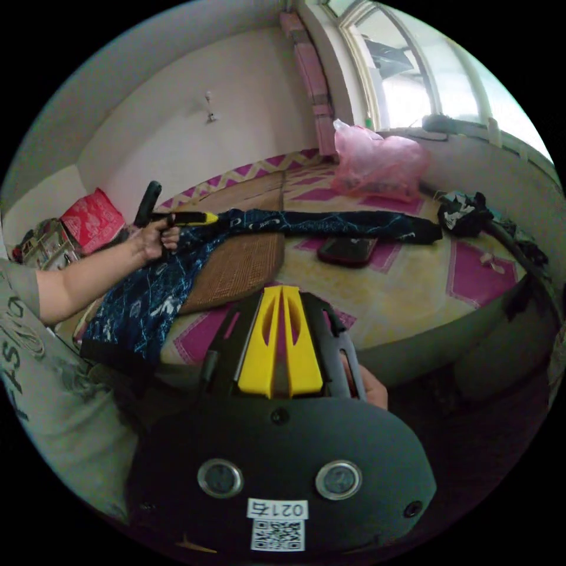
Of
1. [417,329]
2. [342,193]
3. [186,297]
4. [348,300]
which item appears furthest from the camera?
[342,193]

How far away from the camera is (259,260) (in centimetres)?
38.3

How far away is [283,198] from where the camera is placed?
77.8cm

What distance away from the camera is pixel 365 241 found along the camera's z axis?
12.96 inches

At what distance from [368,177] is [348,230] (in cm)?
42.0

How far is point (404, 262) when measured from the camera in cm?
28.2

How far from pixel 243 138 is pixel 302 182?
5.007 feet

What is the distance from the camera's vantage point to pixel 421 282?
0.238 m

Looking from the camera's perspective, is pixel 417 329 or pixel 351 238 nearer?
pixel 417 329

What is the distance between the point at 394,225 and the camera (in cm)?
31.7

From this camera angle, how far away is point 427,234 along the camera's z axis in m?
0.291

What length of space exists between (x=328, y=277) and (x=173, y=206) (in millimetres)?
2943

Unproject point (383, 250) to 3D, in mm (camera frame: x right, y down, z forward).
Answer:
(212, -79, 319)

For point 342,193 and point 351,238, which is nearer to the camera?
point 351,238

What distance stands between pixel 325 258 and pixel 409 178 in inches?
21.57

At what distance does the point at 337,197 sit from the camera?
62.0 cm

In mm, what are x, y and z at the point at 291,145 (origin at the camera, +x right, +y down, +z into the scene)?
(84, -1845, 1717)

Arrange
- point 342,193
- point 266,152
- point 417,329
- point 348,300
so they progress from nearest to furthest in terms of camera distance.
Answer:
point 417,329 → point 348,300 → point 342,193 → point 266,152

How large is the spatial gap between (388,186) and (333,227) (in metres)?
0.398

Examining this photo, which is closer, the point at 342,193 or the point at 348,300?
the point at 348,300

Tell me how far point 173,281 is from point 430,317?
1.910ft

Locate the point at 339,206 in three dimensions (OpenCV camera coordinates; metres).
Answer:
(0.199, -0.296, 0.552)

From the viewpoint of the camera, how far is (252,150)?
175.1 centimetres
